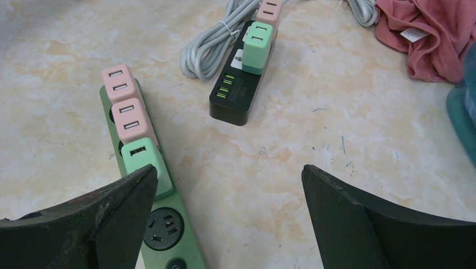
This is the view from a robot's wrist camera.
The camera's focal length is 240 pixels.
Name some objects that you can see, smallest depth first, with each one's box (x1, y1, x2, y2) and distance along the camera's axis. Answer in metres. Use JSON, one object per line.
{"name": "green plug adapter", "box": [121, 137, 173, 200], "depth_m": 0.195}
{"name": "green power strip", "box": [99, 86, 208, 269], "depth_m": 0.206}
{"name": "pink plug adapter", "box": [111, 98, 159, 149], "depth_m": 0.208}
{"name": "pink plug adapter", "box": [102, 64, 144, 104], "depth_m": 0.225}
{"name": "green plug adapter", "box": [242, 21, 274, 75], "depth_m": 0.263}
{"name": "black power strip", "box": [209, 20, 274, 126], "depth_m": 0.283}
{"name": "gray coiled cable", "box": [180, 0, 261, 80], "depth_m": 0.302}
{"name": "red cloth", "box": [375, 0, 476, 83], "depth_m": 0.337}

